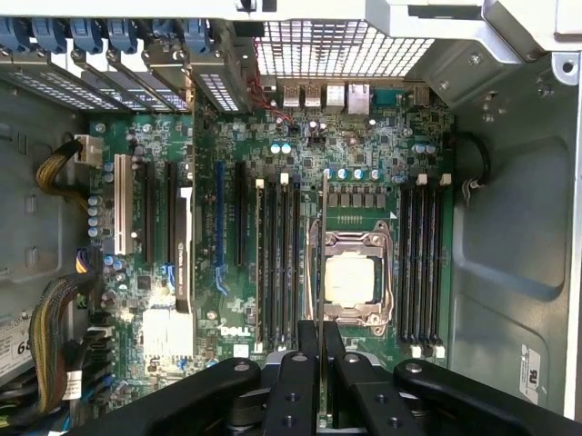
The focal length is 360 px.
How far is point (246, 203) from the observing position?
0.313 m

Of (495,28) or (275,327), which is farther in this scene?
(275,327)

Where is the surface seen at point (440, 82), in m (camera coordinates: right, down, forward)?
(0.103, -0.096, 0.243)

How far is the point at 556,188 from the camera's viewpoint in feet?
0.598

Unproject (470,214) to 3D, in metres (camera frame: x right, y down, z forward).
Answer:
(0.148, -0.006, 0.292)

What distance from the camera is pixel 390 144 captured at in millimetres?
312

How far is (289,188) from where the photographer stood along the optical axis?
0.309m

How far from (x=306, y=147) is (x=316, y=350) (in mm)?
223

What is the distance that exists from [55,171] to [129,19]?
0.410 feet

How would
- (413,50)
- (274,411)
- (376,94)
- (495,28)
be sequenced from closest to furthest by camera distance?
(274,411)
(495,28)
(413,50)
(376,94)

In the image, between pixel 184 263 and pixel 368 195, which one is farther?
pixel 368 195

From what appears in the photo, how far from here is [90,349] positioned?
1.024 ft

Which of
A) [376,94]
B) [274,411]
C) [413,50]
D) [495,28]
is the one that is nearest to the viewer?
[274,411]

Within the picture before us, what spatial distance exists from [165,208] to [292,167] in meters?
0.117

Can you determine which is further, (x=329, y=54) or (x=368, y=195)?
(x=368, y=195)

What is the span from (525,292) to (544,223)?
0.151 feet

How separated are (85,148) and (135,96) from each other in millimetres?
63

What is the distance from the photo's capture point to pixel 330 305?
1.026 feet

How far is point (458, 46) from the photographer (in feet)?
0.644

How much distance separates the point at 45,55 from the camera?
203 millimetres

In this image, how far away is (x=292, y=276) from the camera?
12.40 inches

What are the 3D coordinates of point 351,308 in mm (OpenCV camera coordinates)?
(53, 76, 313)
